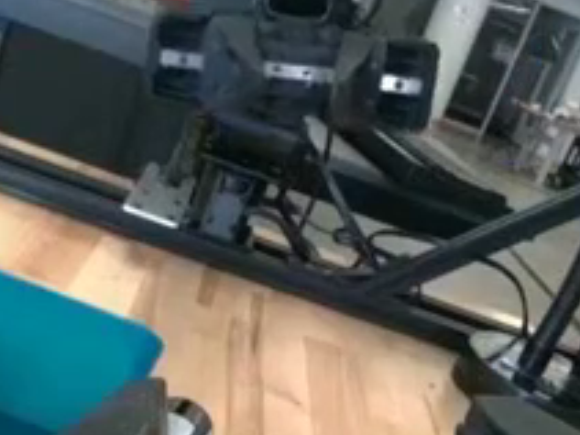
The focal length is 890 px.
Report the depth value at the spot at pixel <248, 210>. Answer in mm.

844

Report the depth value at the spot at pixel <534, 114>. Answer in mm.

3902

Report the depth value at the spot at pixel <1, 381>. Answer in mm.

436

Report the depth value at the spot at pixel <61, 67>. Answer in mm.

2350

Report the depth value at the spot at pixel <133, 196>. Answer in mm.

853

